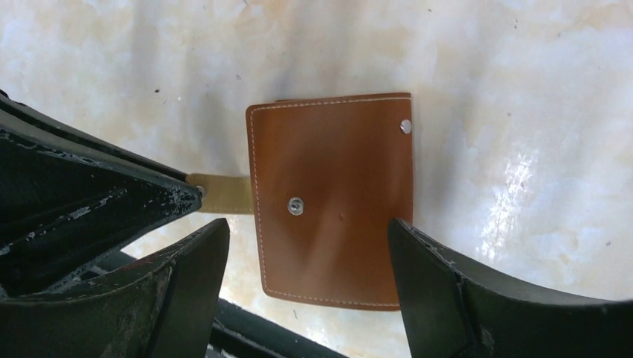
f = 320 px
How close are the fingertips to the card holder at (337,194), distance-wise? roughly 2.1 centimeters
